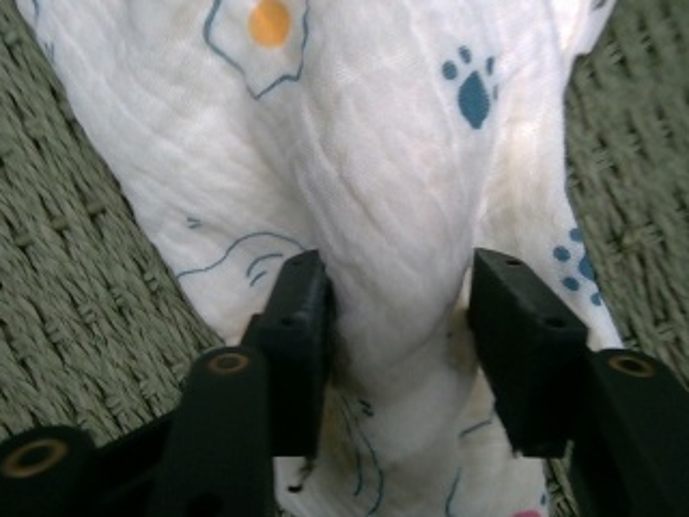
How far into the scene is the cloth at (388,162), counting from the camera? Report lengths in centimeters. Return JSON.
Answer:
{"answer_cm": 8.0}
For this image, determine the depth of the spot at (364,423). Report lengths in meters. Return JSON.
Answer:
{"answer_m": 0.095}
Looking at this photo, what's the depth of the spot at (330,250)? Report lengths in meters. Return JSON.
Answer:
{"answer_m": 0.088}
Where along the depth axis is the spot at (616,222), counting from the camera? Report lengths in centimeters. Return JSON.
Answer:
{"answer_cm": 13.1}
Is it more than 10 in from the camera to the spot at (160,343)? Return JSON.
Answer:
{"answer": false}
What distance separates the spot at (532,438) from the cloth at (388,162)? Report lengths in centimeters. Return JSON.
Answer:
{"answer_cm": 5.1}
